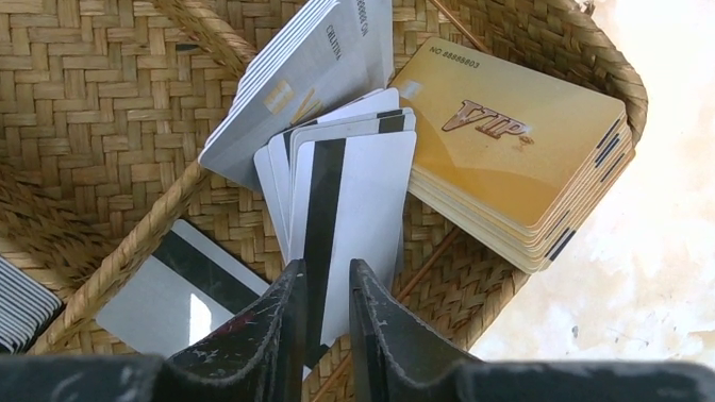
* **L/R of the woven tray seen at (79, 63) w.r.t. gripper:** Left.
